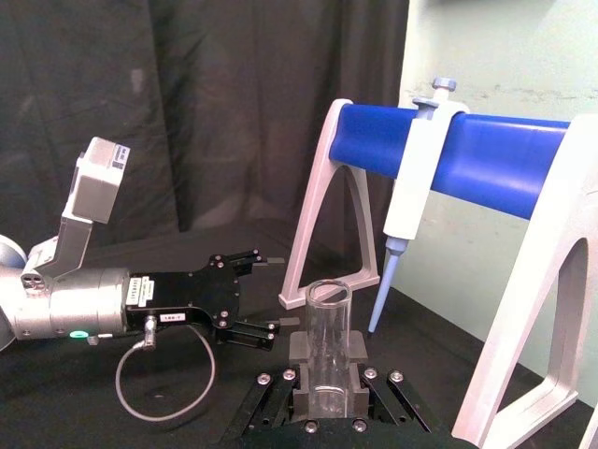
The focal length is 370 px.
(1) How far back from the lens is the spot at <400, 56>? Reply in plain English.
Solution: From the viewpoint of this photo, the spot at <400, 56> is 766 mm away.
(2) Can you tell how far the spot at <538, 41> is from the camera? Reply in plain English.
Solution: Relative to the camera, the spot at <538, 41> sits at a depth of 596 mm.
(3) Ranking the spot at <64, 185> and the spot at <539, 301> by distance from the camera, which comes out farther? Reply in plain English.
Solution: In terms of distance to the camera, between the spot at <64, 185> and the spot at <539, 301> the larger belongs to the spot at <64, 185>.
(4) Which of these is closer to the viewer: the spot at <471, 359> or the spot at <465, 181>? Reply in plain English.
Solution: Depth-wise, of the spot at <471, 359> and the spot at <465, 181>, the nearer is the spot at <465, 181>.
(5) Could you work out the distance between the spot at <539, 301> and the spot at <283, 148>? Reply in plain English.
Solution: The spot at <283, 148> lies at a distance from the spot at <539, 301> of about 631 mm.
